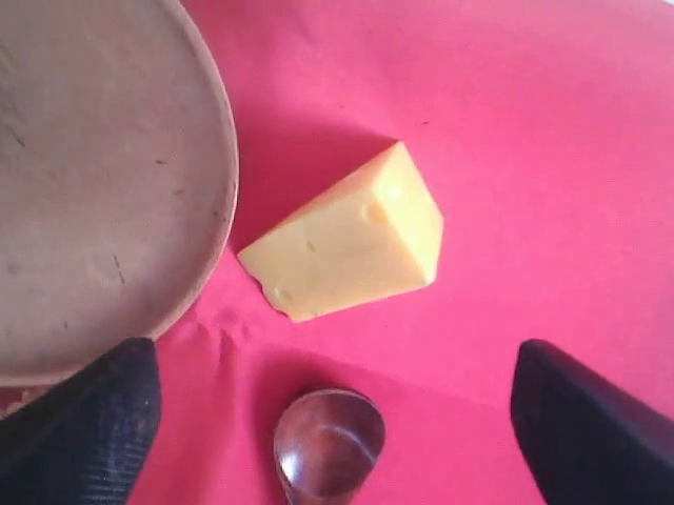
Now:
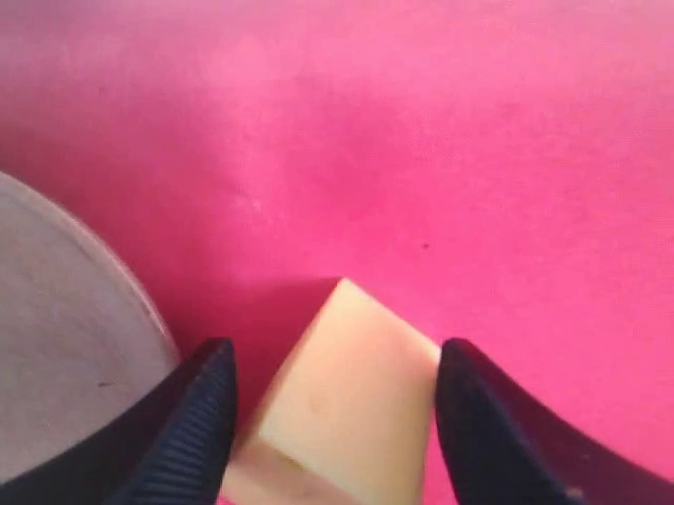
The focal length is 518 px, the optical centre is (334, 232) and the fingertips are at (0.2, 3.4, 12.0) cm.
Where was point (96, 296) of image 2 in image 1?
[176, 86]
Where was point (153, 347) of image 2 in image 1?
[217, 142]
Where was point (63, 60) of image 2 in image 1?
out of view
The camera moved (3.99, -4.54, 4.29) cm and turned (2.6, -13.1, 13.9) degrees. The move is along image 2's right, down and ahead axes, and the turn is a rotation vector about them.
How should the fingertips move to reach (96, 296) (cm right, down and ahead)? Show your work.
Same point in image 1: (176, 86)
Lens distortion: small
With the camera's turn undone = (176, 86) rotated by (-2.6, 13.1, -13.9) degrees = (273, 143)
Shift in x = 273 - 96 = 177 px
Pixels from centre = 273 - 334 = -61 px
Depth = (focal length * move right - pixels from centre * move ahead) / shift = (518 * 3.99 - (-61) * 4.29) / 177 = (2066.82 - (-261.69)) / 177 = 2328.51 / 177 = 13.2 cm
Right of the camera = (x - centre x) * depth / focal length = (96 - 334) * 13.2 / 518 = -6.1 cm
Down from the camera = (y - centre y) * depth / focal length = (296 - 232) * 13.2 / 518 = 1.6 cm
Offset = (right, down, depth) - fingertips = (-6.1, 1.6, 13.2) - (0.2, 3.4, 12.0) = (-6.3, -1.8, 1.2) cm
Would closing now pinch that exact spot? no
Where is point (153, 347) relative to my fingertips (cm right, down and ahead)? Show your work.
Same point in image 1: (217, 142)
Lens distortion: small
With the camera's turn undone = (217, 142) rotated by (-2.6, 13.1, -13.9) degrees = (322, 184)
Shift in x = 322 - 153 = 169 px
Pixels from centre = 322 - 334 = -12 px
Depth = (focal length * move right - pixels from centre * move ahead) / shift = (518 * 3.99 - (-12) * 4.29) / 169 = (2066.82 - (-51.48)) / 169 = 2118.3 / 169 = 12.5 cm
Right of the camera = (x - centre x) * depth / focal length = (153 - 334) * 12.5 / 518 = -4.4 cm
Down from the camera = (y - centre y) * depth / focal length = (347 - 232) * 12.5 / 518 = 2.8 cm
Offset = (right, down, depth) - fingertips = (-4.4, 2.8, 12.5) - (0.2, 3.4, 12.0) = (-4.6, -0.6, 0.5) cm
Would closing now pinch that exact spot? maybe
